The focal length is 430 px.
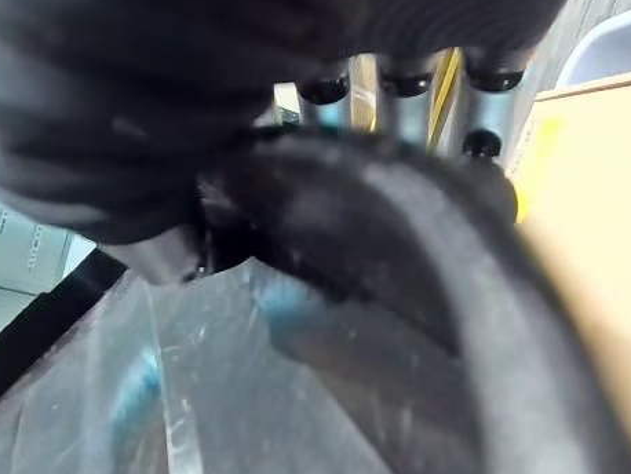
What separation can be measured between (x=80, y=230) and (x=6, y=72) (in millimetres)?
41

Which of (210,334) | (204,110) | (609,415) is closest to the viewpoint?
(204,110)

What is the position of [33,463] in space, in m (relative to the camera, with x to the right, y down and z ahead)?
(-0.103, 0.083, 0.162)

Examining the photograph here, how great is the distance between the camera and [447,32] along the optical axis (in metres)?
0.09

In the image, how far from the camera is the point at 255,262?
0.422 feet

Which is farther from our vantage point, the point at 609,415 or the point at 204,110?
the point at 609,415

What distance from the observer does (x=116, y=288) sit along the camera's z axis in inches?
6.17

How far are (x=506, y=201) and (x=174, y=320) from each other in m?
0.11

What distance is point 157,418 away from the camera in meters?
0.14

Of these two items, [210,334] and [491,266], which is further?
[210,334]

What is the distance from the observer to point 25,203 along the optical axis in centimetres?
8.4

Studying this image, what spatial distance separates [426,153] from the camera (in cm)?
10.2

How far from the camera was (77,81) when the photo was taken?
61mm

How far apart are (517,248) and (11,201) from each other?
105 mm

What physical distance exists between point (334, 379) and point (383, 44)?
0.08 metres

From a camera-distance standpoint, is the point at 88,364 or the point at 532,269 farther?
the point at 88,364

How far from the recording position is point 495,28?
9.5 cm

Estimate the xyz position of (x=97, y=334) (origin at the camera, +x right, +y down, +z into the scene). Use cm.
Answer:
(-7.4, 3.3, 15.0)

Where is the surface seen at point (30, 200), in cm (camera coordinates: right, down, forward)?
(-5.4, -0.7, 8.2)

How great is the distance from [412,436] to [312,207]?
0.06m

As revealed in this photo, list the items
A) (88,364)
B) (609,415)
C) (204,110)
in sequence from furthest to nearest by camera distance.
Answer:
(88,364) > (609,415) > (204,110)

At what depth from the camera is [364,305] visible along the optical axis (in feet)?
0.36
